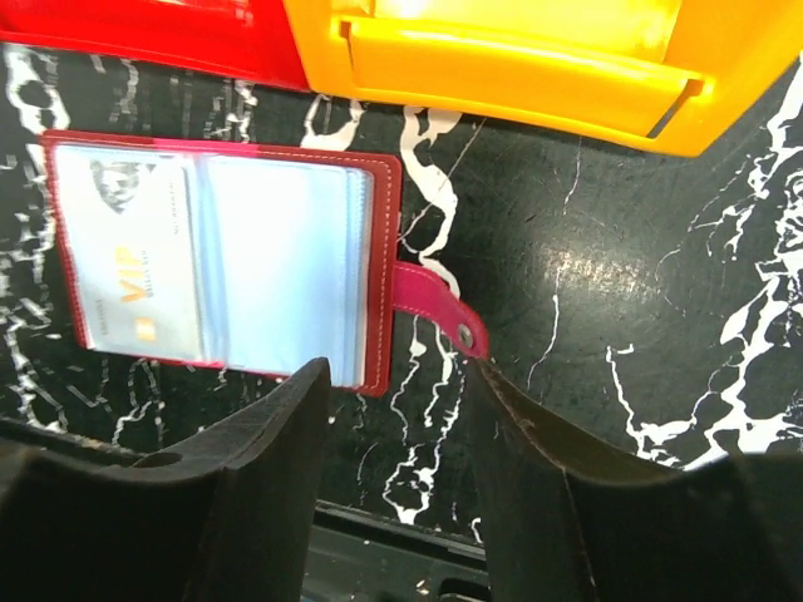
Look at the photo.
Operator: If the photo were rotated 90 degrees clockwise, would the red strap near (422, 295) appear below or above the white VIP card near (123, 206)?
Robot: below
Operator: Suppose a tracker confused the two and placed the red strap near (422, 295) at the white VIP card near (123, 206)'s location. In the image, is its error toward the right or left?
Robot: left
